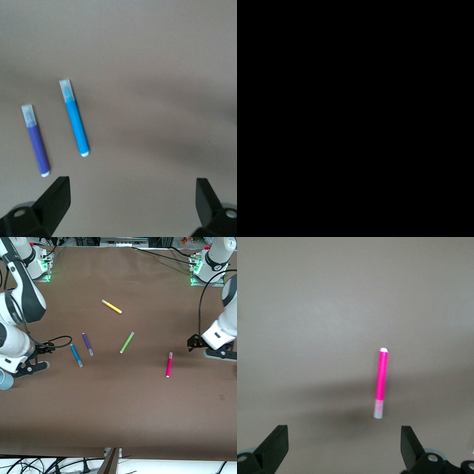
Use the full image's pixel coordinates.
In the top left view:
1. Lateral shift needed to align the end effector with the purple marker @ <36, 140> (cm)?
left 17.7 cm
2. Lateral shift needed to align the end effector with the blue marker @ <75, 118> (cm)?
left 10.8 cm
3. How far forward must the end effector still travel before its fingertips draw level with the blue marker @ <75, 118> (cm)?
18.5 cm
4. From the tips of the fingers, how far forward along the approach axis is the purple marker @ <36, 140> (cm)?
19.3 cm
